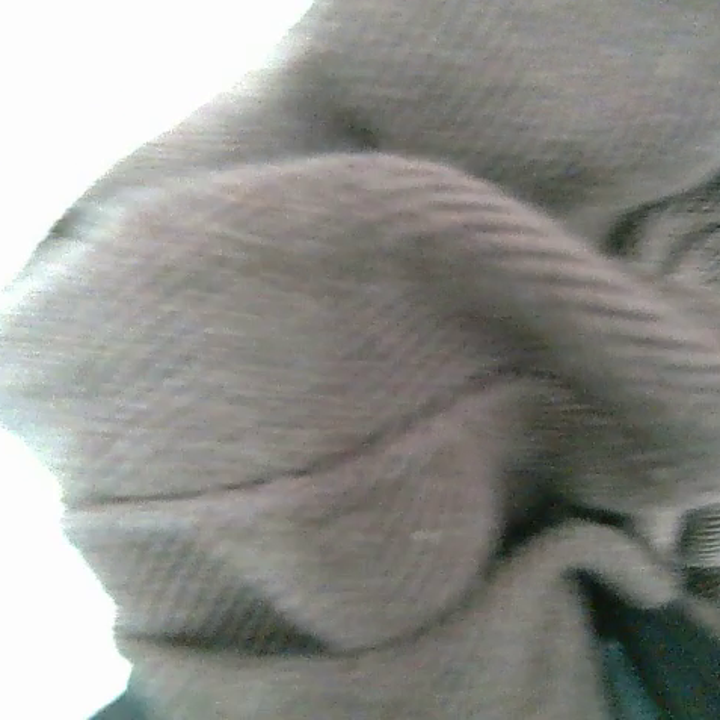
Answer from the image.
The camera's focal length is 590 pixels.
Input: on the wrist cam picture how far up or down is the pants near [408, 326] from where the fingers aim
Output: I'd say 5 centimetres up.
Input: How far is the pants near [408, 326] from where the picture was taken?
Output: Around 6 centimetres.
